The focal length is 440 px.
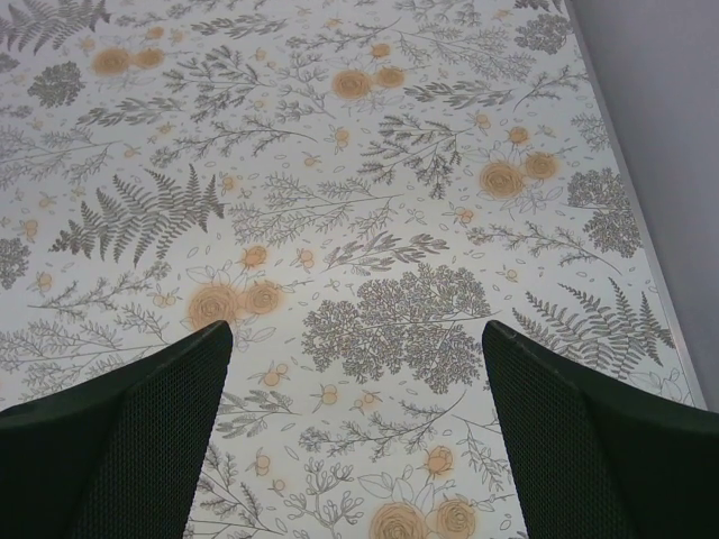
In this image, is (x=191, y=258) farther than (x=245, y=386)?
Yes

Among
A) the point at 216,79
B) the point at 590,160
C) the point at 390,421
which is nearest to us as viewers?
the point at 390,421

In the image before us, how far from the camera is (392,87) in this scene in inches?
17.61

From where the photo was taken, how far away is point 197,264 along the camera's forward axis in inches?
14.94

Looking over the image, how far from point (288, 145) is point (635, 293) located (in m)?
0.334

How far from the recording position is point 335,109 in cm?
43.9

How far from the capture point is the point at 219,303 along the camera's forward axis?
366 millimetres

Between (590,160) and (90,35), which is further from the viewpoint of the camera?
(90,35)

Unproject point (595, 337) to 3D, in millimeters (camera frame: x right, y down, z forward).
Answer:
(188, 50, 349)

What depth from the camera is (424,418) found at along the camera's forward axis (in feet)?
1.082

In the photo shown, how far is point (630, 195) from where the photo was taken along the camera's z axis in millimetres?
405

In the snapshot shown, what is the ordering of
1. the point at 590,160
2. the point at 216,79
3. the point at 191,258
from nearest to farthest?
the point at 191,258
the point at 590,160
the point at 216,79

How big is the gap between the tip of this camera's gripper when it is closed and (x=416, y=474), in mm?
212

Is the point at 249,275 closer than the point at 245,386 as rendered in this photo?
No

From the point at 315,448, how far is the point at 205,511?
8.7cm

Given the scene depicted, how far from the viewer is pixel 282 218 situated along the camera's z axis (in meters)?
0.395

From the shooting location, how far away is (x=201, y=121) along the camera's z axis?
437mm

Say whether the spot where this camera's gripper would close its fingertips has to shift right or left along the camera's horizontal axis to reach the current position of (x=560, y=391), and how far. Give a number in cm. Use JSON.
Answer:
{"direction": "right", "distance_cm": 4.3}

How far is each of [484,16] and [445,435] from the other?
1.442 feet

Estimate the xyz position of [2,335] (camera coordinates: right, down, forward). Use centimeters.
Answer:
(-29.4, 5.0, 35.9)

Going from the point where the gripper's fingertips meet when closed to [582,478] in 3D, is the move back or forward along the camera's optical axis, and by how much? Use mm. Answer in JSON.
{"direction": "back", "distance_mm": 67}

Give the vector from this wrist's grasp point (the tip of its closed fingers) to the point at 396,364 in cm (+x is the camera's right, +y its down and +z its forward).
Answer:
(3.0, 5.1, 19.5)

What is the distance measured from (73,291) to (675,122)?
536mm

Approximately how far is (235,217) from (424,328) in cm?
19.3

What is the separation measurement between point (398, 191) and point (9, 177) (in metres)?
0.370

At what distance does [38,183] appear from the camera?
41.3cm

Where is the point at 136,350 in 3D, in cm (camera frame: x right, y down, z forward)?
(-18.0, 6.1, 35.3)
